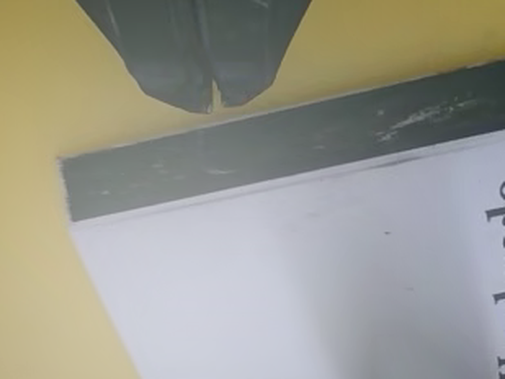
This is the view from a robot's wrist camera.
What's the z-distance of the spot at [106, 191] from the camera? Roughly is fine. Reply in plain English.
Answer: 109 millimeters from the camera.
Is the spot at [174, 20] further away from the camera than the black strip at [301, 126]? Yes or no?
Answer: No
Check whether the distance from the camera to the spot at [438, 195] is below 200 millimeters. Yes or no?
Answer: Yes
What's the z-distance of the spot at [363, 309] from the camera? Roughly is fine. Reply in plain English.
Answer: Approximately 117 millimeters.
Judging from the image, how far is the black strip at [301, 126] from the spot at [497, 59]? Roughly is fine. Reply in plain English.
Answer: roughly 33 millimeters
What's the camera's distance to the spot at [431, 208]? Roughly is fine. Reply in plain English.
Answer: Roughly 105 millimeters.
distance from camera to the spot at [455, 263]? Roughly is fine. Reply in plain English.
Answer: The depth is 111 millimeters.
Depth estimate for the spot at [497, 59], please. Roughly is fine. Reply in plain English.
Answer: Depth: 100 millimeters.
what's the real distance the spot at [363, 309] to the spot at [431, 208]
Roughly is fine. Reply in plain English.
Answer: Roughly 24 millimeters in a straight line.
